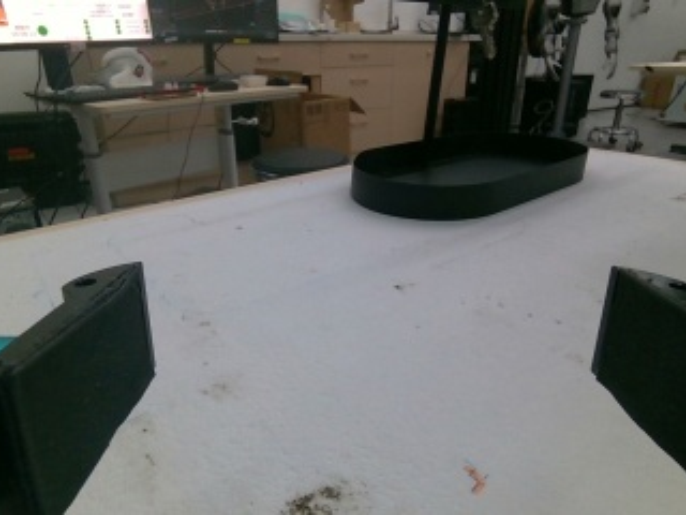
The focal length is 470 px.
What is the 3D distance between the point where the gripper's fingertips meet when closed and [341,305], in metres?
0.162

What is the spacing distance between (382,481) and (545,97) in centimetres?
274.6

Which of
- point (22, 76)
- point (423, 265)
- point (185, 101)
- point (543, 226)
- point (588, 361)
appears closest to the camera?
point (588, 361)

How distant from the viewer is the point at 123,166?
173.9 centimetres

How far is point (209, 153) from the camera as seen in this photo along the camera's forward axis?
74.62 inches

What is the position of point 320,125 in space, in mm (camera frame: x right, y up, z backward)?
(-102, 586, -2065)

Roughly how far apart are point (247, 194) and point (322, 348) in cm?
29.6

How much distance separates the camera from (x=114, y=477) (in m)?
0.157

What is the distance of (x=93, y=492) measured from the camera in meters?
0.152

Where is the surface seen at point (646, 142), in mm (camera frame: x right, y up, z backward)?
(1876, 711, -2932)

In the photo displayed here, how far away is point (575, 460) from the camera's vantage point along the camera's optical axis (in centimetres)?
17.1

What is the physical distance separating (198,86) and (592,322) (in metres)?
1.649

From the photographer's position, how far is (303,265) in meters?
0.327

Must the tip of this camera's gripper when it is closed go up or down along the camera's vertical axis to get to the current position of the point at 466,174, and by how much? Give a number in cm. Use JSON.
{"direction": "up", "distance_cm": 10.3}

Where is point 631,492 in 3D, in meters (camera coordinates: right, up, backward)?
(0.096, -0.079, -0.158)

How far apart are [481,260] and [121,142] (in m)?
1.708

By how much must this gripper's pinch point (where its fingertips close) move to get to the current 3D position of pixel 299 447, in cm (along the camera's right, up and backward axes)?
(-2.2, -6.3, -5.9)

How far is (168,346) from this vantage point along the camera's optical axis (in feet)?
0.762

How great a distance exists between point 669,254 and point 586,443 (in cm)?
24.7

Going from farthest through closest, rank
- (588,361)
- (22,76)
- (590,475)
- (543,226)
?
(22,76), (543,226), (588,361), (590,475)

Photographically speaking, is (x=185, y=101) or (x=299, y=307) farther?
(x=185, y=101)

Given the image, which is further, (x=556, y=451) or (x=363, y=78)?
(x=363, y=78)

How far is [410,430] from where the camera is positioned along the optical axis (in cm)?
18.3

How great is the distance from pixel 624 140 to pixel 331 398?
332.7cm

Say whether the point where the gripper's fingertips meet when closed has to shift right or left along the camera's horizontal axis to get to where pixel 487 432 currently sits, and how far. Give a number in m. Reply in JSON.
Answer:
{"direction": "right", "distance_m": 0.051}

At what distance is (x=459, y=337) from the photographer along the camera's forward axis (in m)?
0.244

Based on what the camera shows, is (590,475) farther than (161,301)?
No
